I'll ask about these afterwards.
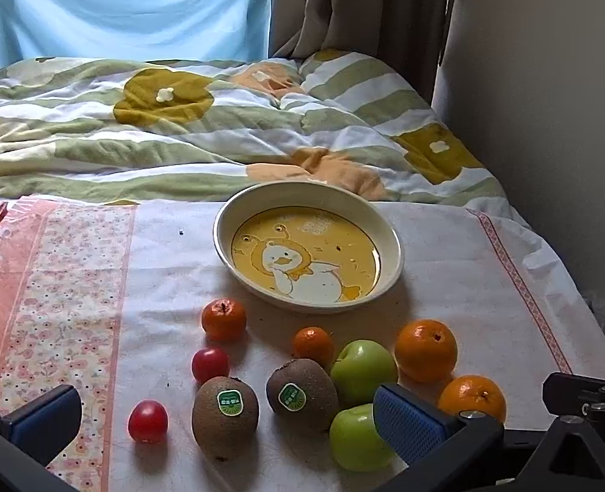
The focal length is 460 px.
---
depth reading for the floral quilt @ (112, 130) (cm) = 99.7
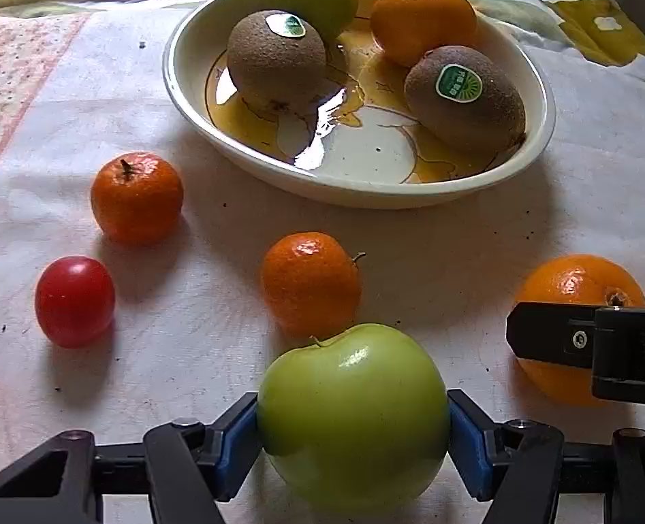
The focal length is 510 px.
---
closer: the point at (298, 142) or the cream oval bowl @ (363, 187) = cream oval bowl @ (363, 187)
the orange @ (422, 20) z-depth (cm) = 25.1
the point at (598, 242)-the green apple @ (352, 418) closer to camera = green apple @ (352, 418)
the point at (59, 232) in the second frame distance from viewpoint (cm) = 20.7
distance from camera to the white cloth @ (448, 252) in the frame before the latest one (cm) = 55.0
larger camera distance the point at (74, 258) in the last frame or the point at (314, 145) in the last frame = point at (314, 145) in the last frame
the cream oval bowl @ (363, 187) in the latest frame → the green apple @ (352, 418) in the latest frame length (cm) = 9.8
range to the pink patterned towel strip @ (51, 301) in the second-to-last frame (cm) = 40.0
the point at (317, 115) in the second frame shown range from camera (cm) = 25.2
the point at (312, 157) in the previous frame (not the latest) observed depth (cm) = 100.6
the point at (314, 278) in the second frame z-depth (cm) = 17.1
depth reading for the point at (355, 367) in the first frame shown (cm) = 35.1
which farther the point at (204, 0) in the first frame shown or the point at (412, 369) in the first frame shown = point at (204, 0) in the first frame shown
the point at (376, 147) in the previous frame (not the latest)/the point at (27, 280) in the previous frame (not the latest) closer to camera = point at (27, 280) in the previous frame (not the latest)
